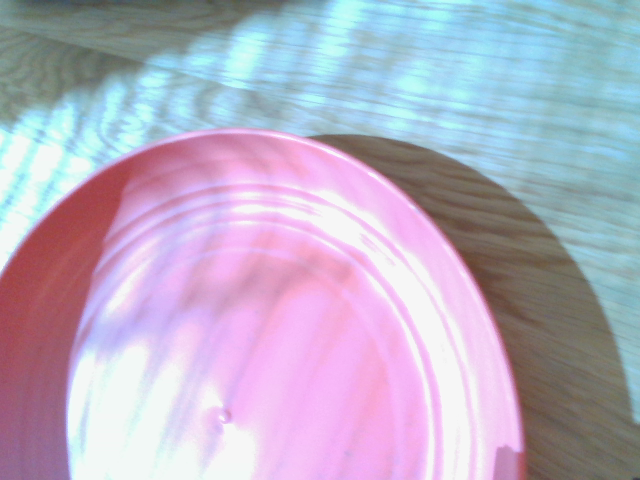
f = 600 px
For this image, determine the depth of the plate located at (261, 329). -> About 22.5 cm from the camera.
For this image, determine the depth of point (165, 324). -> About 23.9 cm from the camera.
For this image, determine the depth of point (167, 348). -> About 23.7 cm from the camera.
For this image, determine the depth of point (309, 241). -> About 22.6 cm from the camera.
For this image, determine the depth of point (207, 301). -> About 23.6 cm from the camera.
For this image, determine the depth of point (384, 450). -> About 20.1 cm from the camera.
i need the depth for point (550, 415) -> Roughly 19.5 cm from the viewpoint.
Estimate depth: point (352, 399). -> Around 20.8 cm.
